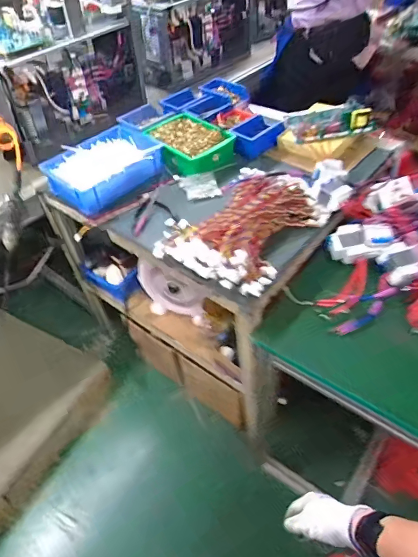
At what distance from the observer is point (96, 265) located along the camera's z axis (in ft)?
4.951

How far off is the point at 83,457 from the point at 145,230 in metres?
0.875

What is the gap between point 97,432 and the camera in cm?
152.9

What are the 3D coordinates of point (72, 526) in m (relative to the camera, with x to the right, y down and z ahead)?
(-0.435, 0.790, 1.322)

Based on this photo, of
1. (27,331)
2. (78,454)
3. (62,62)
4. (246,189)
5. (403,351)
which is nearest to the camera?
(403,351)

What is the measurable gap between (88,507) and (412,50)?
2.373 meters

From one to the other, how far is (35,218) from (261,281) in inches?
30.57

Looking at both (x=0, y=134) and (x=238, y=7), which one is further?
(x=238, y=7)

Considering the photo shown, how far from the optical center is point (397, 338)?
0.867 meters

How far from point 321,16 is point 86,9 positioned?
89.3cm

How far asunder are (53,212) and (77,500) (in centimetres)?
94.1

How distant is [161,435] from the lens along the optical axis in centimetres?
158.6

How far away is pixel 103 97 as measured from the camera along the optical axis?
1498 mm

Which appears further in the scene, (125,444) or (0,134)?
(125,444)

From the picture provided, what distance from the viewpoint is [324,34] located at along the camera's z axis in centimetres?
166.4

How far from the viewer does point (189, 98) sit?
150.8 centimetres

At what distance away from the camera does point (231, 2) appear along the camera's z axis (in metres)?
1.778

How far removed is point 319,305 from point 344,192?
11.23 inches

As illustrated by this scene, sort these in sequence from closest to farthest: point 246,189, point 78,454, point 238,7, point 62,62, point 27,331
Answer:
point 246,189 → point 62,62 → point 78,454 → point 27,331 → point 238,7

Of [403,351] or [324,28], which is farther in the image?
[324,28]

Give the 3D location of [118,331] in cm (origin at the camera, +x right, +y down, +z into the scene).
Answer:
(-38.6, 22.6, 177.1)

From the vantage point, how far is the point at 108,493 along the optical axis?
4.638ft

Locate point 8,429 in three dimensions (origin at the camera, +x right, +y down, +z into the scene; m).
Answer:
(-0.800, 0.601, 1.655)
